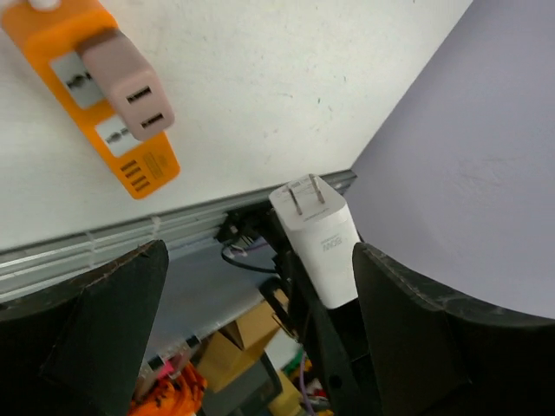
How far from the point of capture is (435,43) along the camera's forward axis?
1.822 ft

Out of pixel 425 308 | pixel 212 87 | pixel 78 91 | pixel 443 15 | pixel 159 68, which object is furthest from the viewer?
pixel 443 15

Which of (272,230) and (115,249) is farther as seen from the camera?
(272,230)

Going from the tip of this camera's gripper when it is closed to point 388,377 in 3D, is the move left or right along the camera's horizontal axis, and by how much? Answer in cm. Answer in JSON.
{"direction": "right", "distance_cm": 4.1}

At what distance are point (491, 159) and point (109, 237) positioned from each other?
2.070 ft

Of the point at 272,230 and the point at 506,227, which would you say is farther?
the point at 506,227

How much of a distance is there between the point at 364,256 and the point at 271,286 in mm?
829

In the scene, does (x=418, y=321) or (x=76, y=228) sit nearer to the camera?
(x=418, y=321)

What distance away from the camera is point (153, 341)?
2.377ft

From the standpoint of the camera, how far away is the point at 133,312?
114 millimetres

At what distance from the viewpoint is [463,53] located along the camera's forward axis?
593mm

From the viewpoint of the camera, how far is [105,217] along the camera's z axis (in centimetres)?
33.3

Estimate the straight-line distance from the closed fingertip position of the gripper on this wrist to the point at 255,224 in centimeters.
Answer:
41.9

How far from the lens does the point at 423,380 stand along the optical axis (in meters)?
0.080

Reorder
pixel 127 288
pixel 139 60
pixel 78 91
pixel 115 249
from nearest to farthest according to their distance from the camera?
pixel 127 288
pixel 139 60
pixel 78 91
pixel 115 249

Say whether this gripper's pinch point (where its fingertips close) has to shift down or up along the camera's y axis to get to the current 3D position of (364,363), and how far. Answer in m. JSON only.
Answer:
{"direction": "down", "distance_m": 0.083}

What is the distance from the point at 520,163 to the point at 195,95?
574 millimetres

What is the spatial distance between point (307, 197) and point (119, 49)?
0.119 metres

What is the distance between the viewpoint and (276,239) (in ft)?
1.785

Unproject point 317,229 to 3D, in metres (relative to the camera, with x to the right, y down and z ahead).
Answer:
(0.022, 0.009, 0.163)

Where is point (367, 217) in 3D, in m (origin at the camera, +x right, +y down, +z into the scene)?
(0.224, 0.014, 0.794)

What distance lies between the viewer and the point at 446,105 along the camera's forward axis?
629mm

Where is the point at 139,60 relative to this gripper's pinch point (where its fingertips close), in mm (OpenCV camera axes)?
(-59, -90, 15)

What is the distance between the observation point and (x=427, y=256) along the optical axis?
0.722m

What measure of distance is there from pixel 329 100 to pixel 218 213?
0.713 ft

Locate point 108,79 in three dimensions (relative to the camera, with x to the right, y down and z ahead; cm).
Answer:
(-7.6, -6.2, 15.8)
